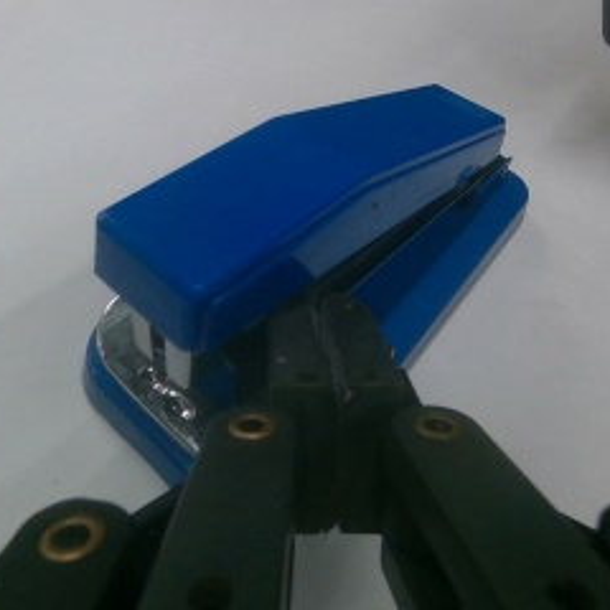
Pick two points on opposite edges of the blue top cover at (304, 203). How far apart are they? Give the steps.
Real size ~ 2.5 cm
Edges: (255, 128), (342, 260)
Size in pixels = sqrt((342 - 255)**2 + (260 - 128)**2) = 158 px
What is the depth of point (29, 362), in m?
0.128
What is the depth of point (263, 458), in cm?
6.2
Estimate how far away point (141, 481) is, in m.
0.113
